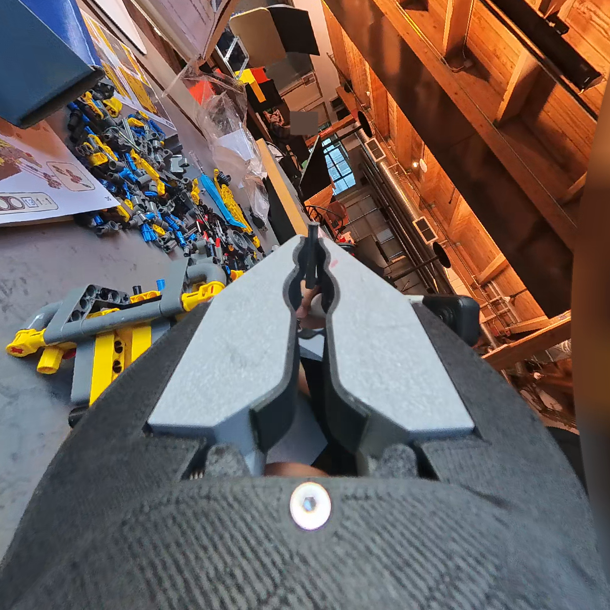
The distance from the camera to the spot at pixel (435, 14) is 4.34m.
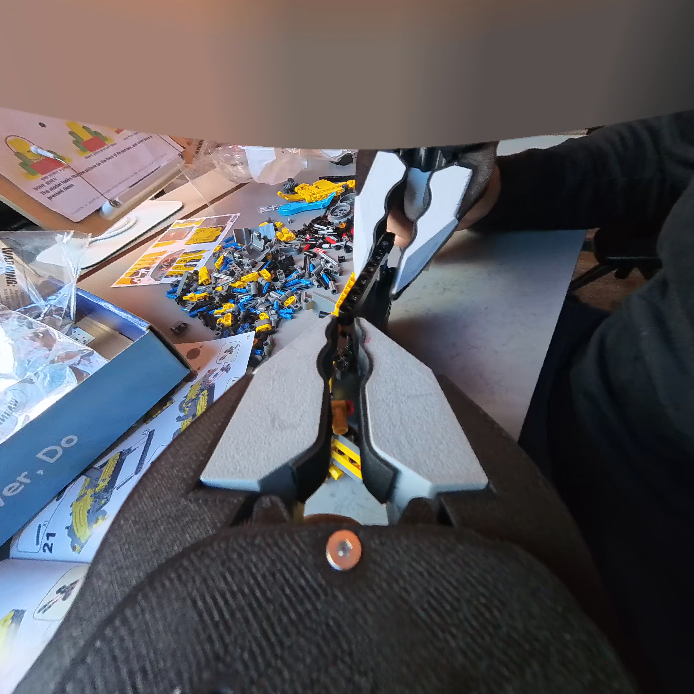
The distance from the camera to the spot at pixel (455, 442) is 0.07m.
